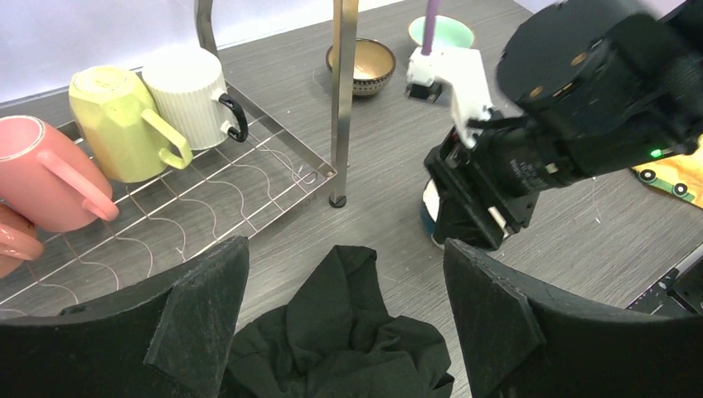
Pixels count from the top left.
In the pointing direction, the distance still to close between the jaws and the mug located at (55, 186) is 14.2 centimeters.
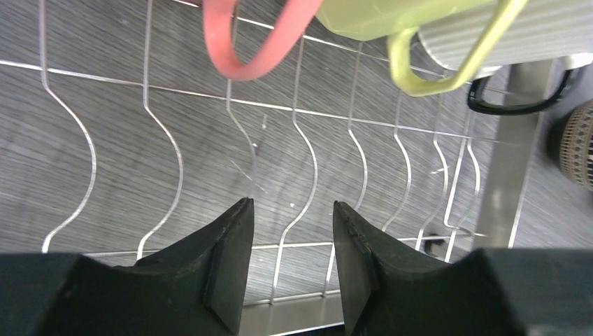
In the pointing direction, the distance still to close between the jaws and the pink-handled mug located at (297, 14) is 2.0 centimeters.
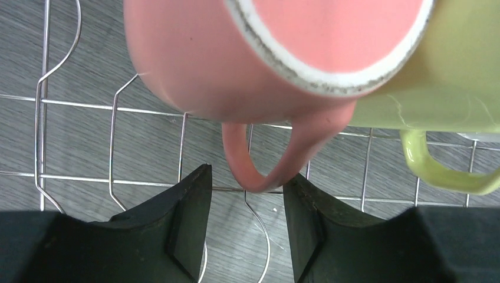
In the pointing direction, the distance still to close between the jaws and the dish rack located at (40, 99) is 5.4 centimeters.
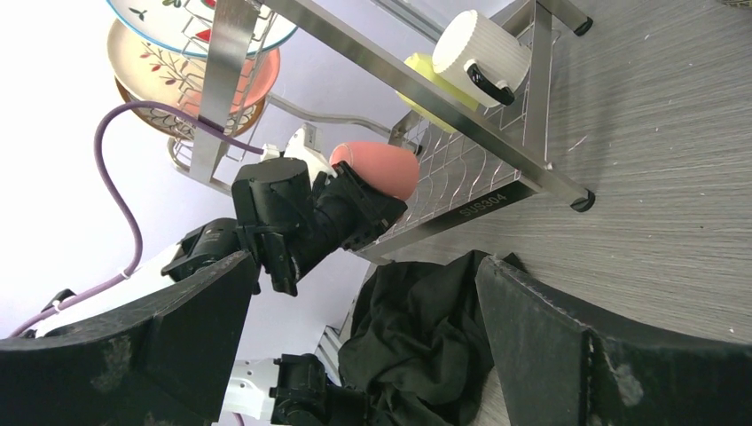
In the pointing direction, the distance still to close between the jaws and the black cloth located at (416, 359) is 5.8 centimeters.
